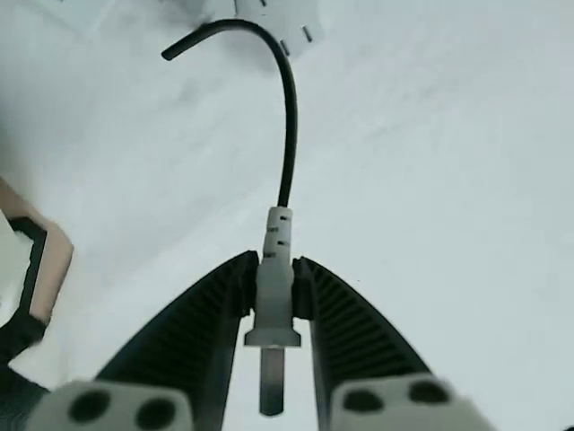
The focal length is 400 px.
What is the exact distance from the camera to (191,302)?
0.11 meters

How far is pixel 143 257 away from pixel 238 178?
73 mm

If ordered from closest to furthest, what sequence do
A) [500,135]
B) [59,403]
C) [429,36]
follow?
[59,403], [429,36], [500,135]

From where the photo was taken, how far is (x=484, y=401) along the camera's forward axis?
1.179 feet

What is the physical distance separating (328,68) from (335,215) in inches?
3.40

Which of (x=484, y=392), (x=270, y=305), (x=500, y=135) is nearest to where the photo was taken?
(x=270, y=305)

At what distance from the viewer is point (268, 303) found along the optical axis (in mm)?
120

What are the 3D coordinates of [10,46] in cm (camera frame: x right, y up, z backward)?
(-12.9, 7.7, -18.2)

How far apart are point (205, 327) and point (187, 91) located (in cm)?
14.2

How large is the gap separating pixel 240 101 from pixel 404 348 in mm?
158

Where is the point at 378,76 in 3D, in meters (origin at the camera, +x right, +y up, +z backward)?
(0.045, 0.074, -0.217)

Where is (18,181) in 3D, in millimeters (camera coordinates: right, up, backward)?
(-142, 17, -207)

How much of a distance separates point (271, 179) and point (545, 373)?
312 mm

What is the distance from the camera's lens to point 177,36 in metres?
0.19

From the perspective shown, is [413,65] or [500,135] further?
[500,135]

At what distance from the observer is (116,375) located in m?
0.08

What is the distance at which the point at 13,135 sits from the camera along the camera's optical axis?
198mm

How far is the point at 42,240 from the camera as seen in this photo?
0.22 metres

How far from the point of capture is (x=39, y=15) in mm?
179

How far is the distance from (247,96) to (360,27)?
6.6 cm

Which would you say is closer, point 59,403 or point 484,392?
point 59,403

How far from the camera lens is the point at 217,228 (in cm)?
23.9

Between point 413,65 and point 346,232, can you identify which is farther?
point 346,232
